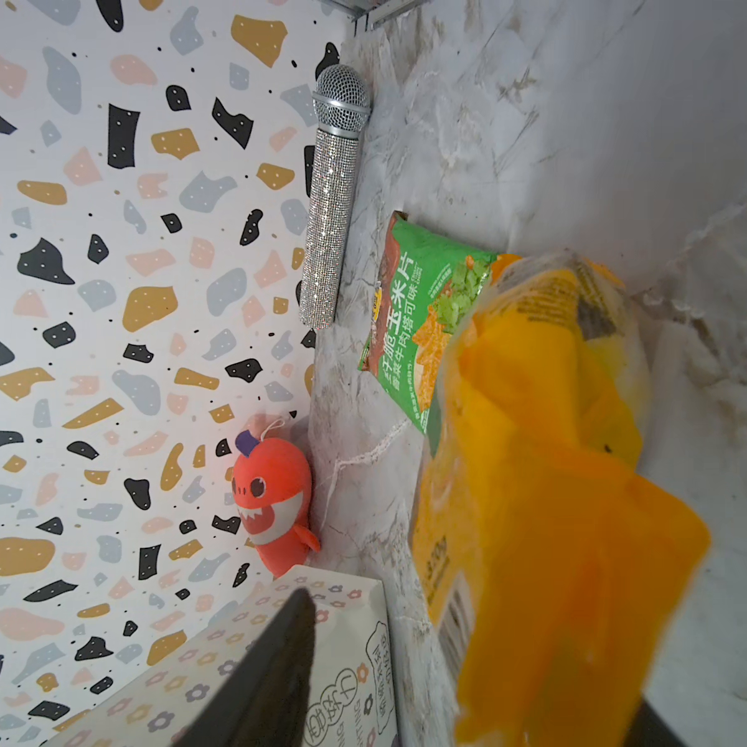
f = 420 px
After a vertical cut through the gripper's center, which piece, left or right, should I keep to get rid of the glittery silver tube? Right.
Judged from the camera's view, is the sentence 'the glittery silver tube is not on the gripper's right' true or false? True.
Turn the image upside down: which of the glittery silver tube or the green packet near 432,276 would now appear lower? The glittery silver tube.
